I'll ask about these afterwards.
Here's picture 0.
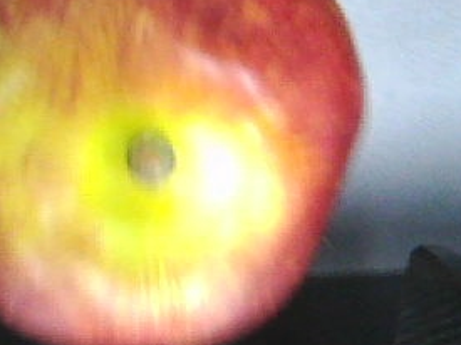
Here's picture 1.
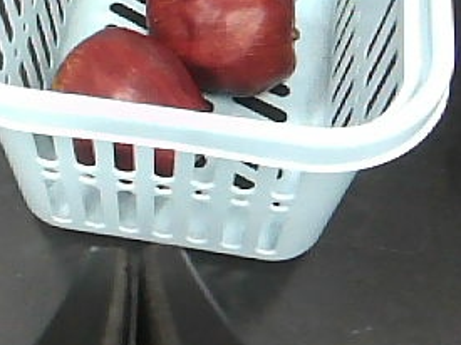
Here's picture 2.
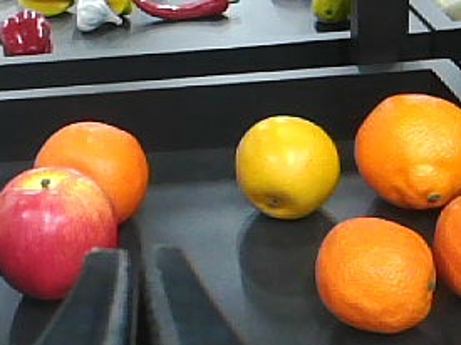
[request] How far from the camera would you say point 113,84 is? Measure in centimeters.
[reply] 83.0 cm.
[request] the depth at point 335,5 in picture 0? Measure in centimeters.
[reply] 12.2 cm.
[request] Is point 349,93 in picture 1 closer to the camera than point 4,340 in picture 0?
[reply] No.
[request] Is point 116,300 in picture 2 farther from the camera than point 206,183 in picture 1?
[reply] No.
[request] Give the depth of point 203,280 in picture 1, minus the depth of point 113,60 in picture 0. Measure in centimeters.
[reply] 31.1 cm.
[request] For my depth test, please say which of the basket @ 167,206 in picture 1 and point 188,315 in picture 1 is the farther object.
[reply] The basket @ 167,206 in picture 1.
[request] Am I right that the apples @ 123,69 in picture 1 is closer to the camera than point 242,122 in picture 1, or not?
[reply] No.
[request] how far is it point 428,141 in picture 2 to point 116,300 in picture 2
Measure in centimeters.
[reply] 59.3 cm.
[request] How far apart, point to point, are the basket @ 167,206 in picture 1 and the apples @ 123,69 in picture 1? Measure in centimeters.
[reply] 6.7 cm.
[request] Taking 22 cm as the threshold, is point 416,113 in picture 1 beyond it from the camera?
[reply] Yes.
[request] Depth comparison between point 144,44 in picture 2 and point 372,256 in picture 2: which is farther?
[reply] Point 144,44 in picture 2.
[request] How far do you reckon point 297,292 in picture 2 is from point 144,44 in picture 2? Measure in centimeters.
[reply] 62.1 cm.
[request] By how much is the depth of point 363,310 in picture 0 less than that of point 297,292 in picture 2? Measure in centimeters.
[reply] 40.7 cm.
